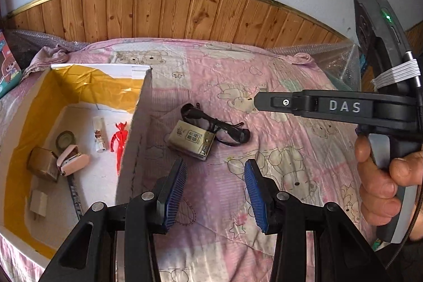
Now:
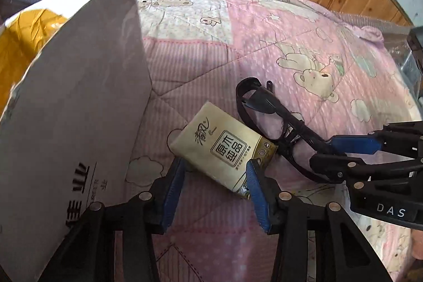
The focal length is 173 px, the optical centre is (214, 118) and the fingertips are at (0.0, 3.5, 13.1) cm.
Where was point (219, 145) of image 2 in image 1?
[188, 136]
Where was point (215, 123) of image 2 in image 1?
[185, 127]
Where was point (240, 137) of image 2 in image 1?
[197, 132]
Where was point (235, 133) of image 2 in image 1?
[194, 130]
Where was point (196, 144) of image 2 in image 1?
[178, 137]
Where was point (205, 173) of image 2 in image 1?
[183, 148]
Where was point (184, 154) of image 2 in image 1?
[172, 142]
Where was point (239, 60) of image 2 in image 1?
[195, 97]
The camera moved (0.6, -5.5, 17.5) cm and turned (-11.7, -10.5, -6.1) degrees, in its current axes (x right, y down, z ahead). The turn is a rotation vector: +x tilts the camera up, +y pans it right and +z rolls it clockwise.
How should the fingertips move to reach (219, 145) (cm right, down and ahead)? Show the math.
Match in image 1: (188, 136)
Lens distortion: small
With the camera's turn undone = (188, 136) rotated by (11.7, 10.5, 6.1) degrees = (220, 99)
Parallax in y = 99 − 145 = -46 px
Pixels from centre = 99 − 118 = -19 px
Depth = (focal length × move down − pixels from centre × move ahead) / parallax = (173 × (-5.5) − (-19) × 17.5) / (-46) = (-951.5 − (-332.5)) / (-46) = -619 / (-46) = 13.5 cm
Right of the camera = (x − centre x) × depth / focal length = (219 − 214) × 13.5 / 173 = 0.4 cm
Down from the camera = (y − centre y) × depth / focal length = (145 − 118) × 13.5 / 173 = 2.1 cm
Offset = (right, down, depth) − fingertips = (0.4, 2.1, 13.5) − (0.0, 3.5, 13.1) = (0.4, -1.4, 0.4) cm
Would closing now pinch that exact spot? maybe
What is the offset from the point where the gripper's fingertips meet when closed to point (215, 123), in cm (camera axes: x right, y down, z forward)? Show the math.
Match in image 1: (185, 127)
Lens distortion: small
With the camera's turn undone = (185, 127) rotated by (11.7, 10.5, 6.1) degrees = (218, 90)
Parallax in y = 90 − 123 = -33 px
Pixels from centre = 90 − 118 = -28 px
Depth = (focal length × move down − pixels from centre × move ahead) / parallax = (173 × (-5.5) − (-28) × 17.5) / (-33) = (-951.5 − (-490)) / (-33) = -461.5 / (-33) = 14.0 cm
Right of the camera = (x − centre x) × depth / focal length = (215 − 214) × 14.0 / 173 = 0.1 cm
Down from the camera = (y − centre y) × depth / focal length = (123 − 118) × 14.0 / 173 = 0.4 cm
Offset = (right, down, depth) − fingertips = (0.1, 0.4, 14.0) − (0.0, 3.5, 13.1) = (0.1, -3.1, 0.9) cm
Would closing now pinch that exact spot? no
